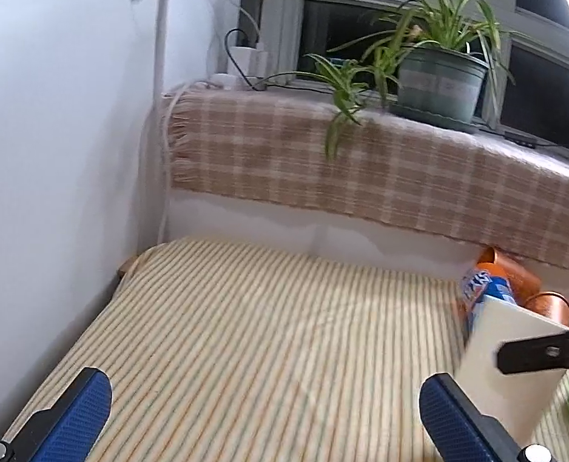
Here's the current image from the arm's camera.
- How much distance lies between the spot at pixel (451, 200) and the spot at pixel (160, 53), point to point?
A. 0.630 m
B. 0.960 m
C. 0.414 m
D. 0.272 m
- C
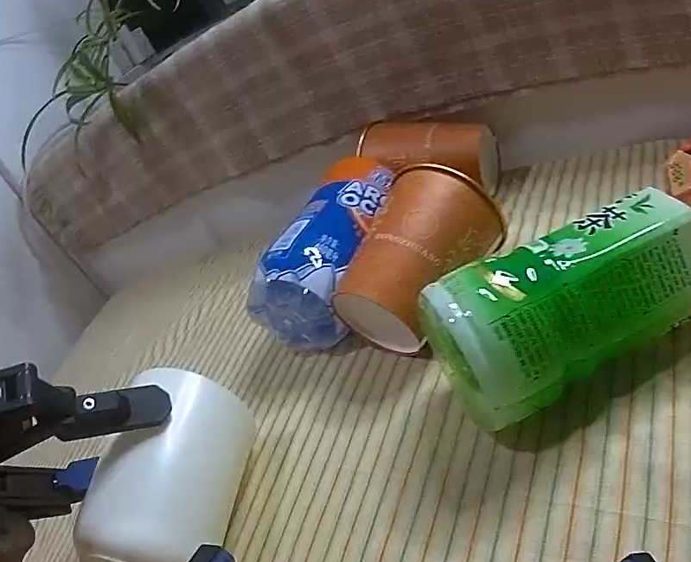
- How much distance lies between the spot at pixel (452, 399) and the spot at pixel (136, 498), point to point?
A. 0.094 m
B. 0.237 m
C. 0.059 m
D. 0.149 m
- D
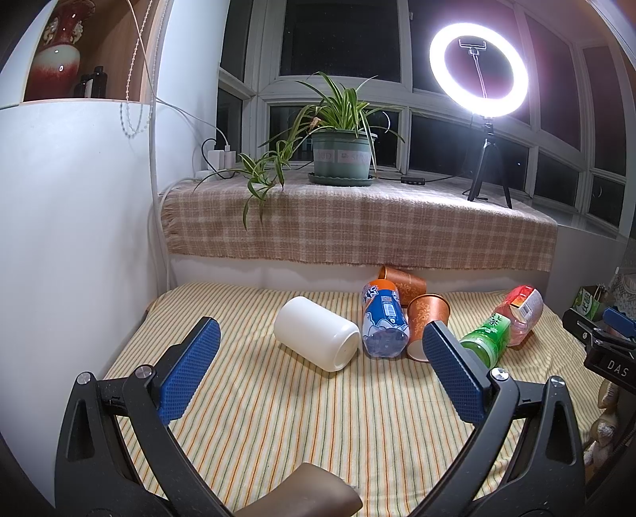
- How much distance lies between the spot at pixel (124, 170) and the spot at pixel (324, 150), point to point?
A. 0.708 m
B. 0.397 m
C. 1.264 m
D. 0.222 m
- B
